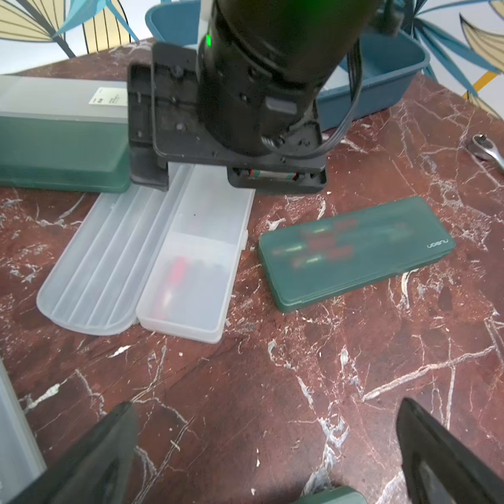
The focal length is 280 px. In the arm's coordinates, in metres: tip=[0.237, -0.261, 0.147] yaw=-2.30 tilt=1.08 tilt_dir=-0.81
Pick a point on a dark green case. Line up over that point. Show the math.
Dark green case: at (323, 258)
Spot straight below the gripper: (239, 435)
Error right in the picture ≈ 0.071 m
Error up in the picture ≈ 0.133 m
Picture right, in the arm's axes = (cos(yaw), sin(yaw)) = (cos(-2.30), sin(-2.30)) = (-0.666, -0.746)
Picture up, in the arm's axes = (-sin(yaw), cos(yaw)) = (0.746, -0.666)
Move = error right · picture right + error up · picture up = 0.071 · (-0.666, -0.746) + 0.133 · (0.746, -0.666) = (0.052, -0.142) m
Goal = tip + move = (0.237, -0.261) + (0.052, -0.142) = (0.289, -0.403) m
Length of the move = √(0.052² + (-0.142)²) = 0.151 m
Lined up already (within 0.02 m)? 0.151 ≥ 0.02, so no
